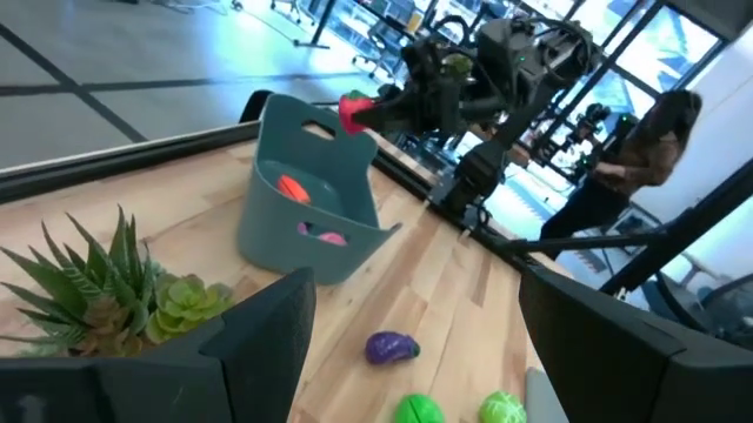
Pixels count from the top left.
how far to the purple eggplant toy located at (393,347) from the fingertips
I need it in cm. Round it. 35 cm
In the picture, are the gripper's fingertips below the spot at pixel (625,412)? no
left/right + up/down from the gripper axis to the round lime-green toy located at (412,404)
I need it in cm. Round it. right by 2 cm, down by 24 cm
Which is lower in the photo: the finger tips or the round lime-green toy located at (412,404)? the round lime-green toy located at (412,404)
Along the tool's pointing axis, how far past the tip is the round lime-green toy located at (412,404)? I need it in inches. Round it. 7 in
